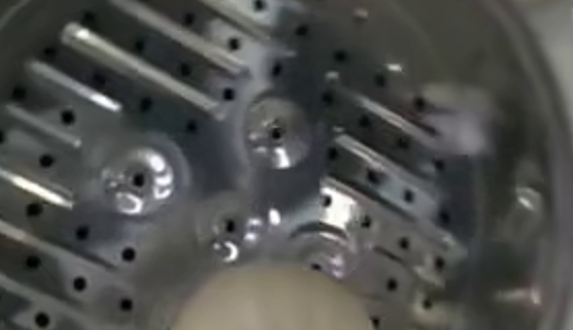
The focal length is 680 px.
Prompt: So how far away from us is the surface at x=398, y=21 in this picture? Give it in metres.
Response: 0.35

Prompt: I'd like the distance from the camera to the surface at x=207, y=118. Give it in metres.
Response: 0.33

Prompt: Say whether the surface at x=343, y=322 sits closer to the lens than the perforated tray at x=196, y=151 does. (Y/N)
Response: Y

